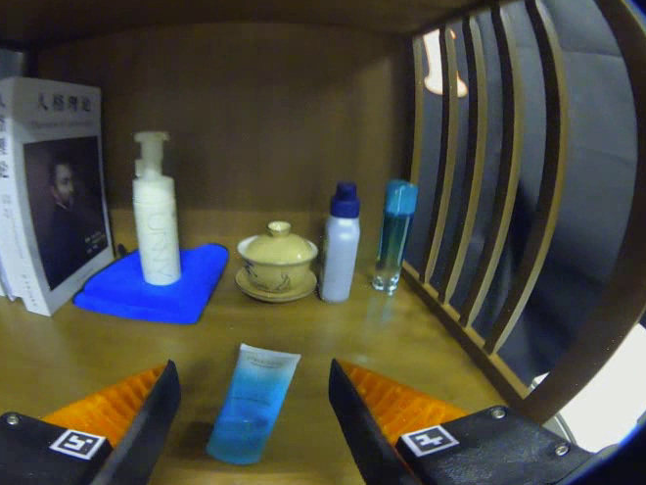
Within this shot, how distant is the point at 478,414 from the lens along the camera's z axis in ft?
0.264

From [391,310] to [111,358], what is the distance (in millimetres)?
272

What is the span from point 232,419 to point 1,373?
20.1 cm

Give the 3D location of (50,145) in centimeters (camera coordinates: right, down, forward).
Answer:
(-25.6, -10.9, 21.2)

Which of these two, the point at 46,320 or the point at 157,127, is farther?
the point at 157,127

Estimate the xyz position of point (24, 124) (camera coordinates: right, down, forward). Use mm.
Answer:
(-249, -119, 167)

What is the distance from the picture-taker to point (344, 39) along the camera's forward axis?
32.7 centimetres

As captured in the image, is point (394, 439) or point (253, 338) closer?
point (394, 439)

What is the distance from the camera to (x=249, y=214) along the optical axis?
15.81 inches

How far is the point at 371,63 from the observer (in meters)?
0.345

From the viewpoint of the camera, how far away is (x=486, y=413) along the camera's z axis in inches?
3.14

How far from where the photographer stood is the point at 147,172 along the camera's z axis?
275 mm

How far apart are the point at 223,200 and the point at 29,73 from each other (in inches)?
14.38

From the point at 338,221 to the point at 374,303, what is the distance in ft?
0.372

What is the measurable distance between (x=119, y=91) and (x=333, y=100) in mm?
272

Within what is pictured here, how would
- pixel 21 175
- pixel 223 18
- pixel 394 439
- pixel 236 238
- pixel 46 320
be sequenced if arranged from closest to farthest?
pixel 394 439 → pixel 21 175 → pixel 46 320 → pixel 223 18 → pixel 236 238

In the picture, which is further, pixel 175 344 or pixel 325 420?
pixel 175 344

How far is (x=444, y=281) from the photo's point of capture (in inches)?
12.34

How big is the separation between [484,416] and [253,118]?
0.386 m

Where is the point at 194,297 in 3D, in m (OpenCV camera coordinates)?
(-0.123, 0.062, 0.289)

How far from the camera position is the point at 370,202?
1.382 feet

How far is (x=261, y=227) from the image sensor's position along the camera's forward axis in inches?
16.21

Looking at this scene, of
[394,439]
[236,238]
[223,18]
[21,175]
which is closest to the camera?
[394,439]
